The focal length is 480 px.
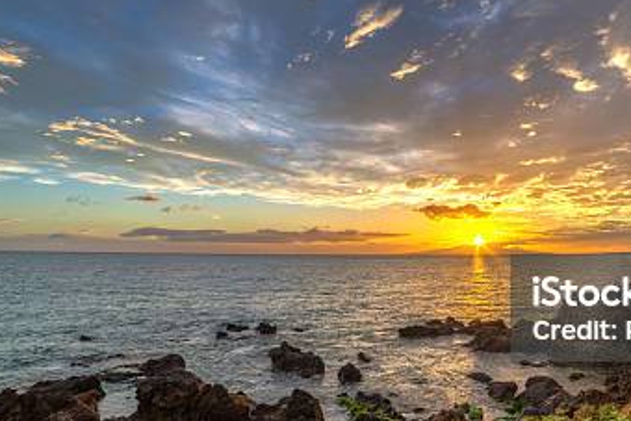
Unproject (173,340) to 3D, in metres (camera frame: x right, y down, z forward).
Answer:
(-12.02, 11.61, 47.87)

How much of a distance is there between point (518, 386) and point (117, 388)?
77.8 feet

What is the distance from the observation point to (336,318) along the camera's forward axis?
59.6 m

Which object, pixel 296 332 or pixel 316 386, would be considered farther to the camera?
pixel 296 332

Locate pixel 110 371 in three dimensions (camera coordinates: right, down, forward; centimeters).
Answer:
(-1293, 1060, 3614)

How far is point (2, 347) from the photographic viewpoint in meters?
45.2

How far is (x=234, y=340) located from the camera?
4744cm

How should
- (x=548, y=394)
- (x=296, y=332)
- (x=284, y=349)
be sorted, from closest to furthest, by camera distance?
(x=548, y=394) → (x=284, y=349) → (x=296, y=332)

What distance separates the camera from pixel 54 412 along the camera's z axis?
78.5ft

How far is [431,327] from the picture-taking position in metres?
46.6

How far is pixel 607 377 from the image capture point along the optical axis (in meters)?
24.5

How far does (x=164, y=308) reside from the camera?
228 ft

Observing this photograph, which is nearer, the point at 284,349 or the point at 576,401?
the point at 576,401

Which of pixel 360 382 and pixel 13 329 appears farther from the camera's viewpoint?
pixel 13 329

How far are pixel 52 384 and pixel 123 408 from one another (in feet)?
15.7

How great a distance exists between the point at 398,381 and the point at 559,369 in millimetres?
10619

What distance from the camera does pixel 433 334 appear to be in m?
45.3

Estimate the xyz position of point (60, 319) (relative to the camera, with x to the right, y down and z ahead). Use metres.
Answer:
(-26.92, 11.84, 60.75)

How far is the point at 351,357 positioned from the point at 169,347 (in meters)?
16.0

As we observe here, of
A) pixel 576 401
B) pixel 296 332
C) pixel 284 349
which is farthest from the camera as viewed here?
pixel 296 332

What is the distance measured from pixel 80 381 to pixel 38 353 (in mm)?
15444

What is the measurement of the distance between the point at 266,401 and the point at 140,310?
144 ft

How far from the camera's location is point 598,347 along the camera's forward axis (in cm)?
3135
